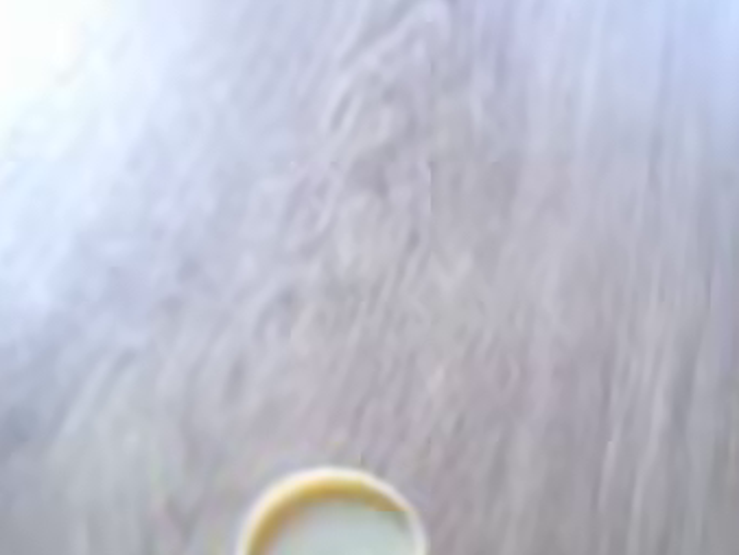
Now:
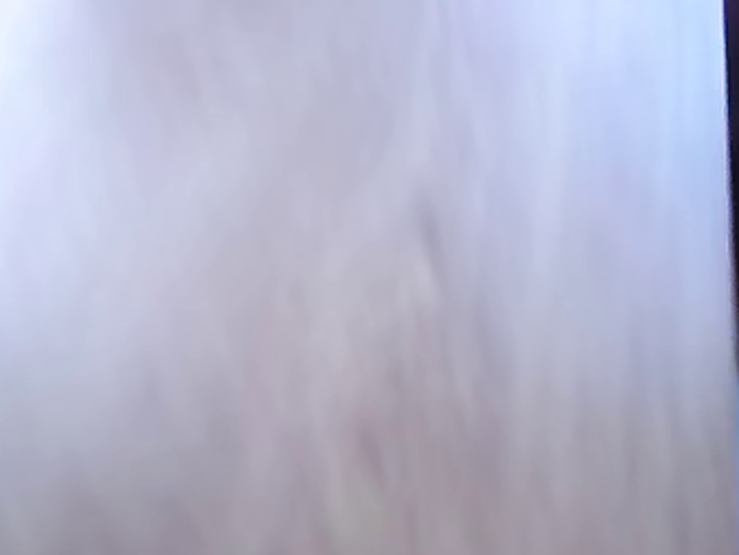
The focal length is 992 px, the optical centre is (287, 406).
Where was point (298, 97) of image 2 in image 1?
out of view
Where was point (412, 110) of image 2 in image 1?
out of view
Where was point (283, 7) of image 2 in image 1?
out of view
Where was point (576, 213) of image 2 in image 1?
out of view
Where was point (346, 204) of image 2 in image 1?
out of view
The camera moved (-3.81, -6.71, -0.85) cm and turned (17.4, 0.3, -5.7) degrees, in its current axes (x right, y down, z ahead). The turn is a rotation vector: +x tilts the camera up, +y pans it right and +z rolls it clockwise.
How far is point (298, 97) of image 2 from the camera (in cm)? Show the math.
Same point in image 1: out of view, so can't triangulate
Estimated depth ≈ 38.6 cm
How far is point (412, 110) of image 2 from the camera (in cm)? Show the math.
Same point in image 1: out of view, so can't triangulate
Estimated depth ≈ 38.7 cm
